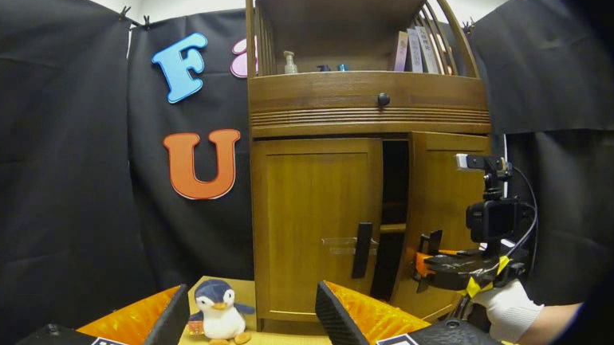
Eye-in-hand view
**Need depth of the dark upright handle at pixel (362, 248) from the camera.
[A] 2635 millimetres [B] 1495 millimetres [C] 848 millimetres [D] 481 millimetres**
[D] 481 millimetres

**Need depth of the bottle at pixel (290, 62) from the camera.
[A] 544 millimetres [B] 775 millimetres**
[B] 775 millimetres

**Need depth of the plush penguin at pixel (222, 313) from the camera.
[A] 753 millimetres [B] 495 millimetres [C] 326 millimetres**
[B] 495 millimetres

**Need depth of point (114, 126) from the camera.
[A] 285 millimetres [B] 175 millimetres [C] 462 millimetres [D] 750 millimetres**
[D] 750 millimetres

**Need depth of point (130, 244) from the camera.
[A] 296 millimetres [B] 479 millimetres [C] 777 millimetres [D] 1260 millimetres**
[C] 777 millimetres

